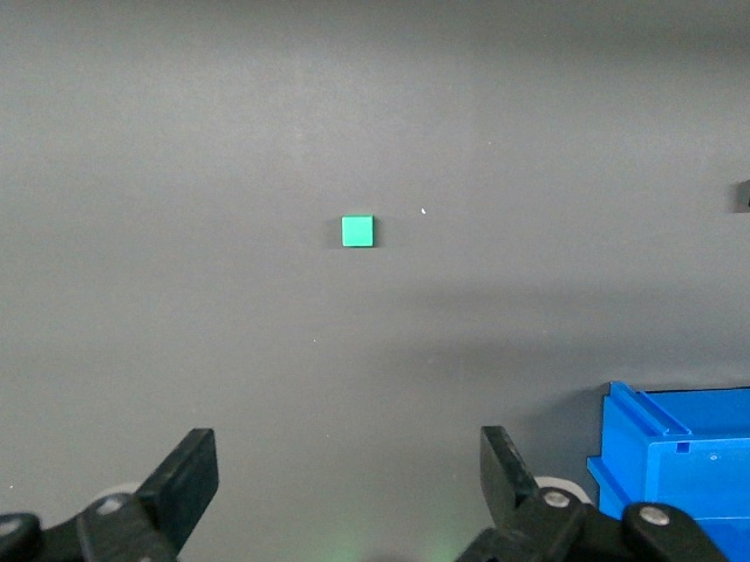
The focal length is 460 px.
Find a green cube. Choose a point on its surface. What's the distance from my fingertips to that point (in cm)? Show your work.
Where the fingertips would meet: pixel (350, 457), depth ≈ 16.4 cm
Green cube: pixel (358, 231), depth ≈ 55.1 cm
Ahead = object depth - fingertip depth = 55.1 - 16.4 = 38.7 cm
Right of the fingertips ≈ -1.5 cm
Down from the fingertips ≈ -12.9 cm
Straight-line distance = sqrt(ahead^2 + right^2 + down^2) = sqrt(38.7^2 + (-1.5)^2 + (-12.9)^2) = 40.8 cm
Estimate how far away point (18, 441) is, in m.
0.671
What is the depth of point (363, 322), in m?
0.611
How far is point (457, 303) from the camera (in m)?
0.601
